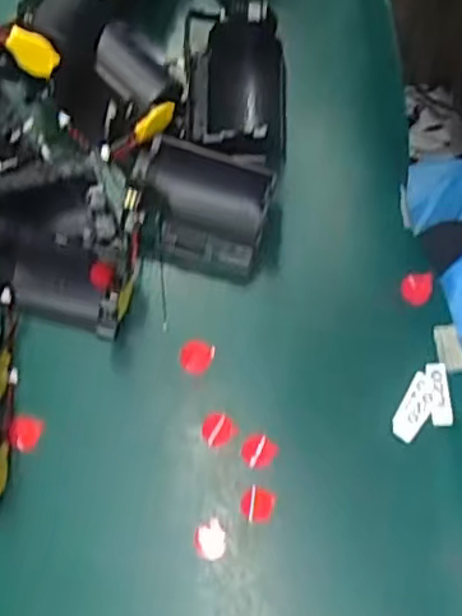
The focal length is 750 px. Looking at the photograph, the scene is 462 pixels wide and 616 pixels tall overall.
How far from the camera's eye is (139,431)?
1.269 ft

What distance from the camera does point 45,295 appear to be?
0.389 metres

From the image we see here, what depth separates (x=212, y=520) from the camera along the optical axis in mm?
378

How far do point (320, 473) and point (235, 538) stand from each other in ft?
0.176

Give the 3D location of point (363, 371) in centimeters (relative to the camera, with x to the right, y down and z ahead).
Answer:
(7.0, 3.4, 39.4)

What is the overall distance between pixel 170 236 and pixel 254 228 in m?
0.044

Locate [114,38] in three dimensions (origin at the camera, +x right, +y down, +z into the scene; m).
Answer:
(-0.060, -0.138, 0.388)

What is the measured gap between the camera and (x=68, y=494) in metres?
0.383

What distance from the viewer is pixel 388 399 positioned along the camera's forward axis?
1.273 ft

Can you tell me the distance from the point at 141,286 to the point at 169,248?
2.5 cm

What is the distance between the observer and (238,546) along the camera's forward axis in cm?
37.4

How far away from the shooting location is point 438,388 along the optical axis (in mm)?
384

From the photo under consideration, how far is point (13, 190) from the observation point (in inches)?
14.92

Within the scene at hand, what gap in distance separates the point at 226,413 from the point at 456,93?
833 mm

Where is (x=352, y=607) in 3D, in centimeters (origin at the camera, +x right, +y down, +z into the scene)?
(6.0, 14.8, 36.7)

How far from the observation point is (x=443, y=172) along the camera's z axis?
585 mm

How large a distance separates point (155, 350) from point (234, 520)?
0.315 feet

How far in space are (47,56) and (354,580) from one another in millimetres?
296
